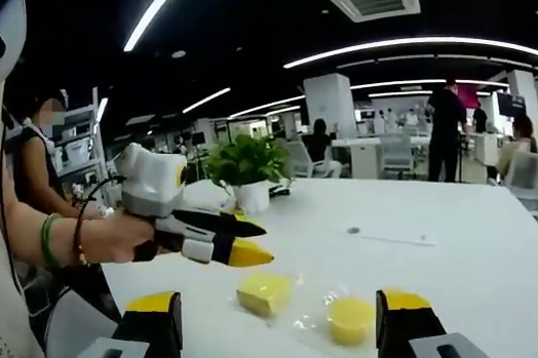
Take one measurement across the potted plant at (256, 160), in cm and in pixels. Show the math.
True size ≈ 26.5 cm
Edges: (231, 187), (276, 141)
Size in pixels = √((276 - 231)² + (187 - 141)²) = 64 px
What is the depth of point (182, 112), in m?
5.35
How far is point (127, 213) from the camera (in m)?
0.21
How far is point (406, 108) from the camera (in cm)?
496.0
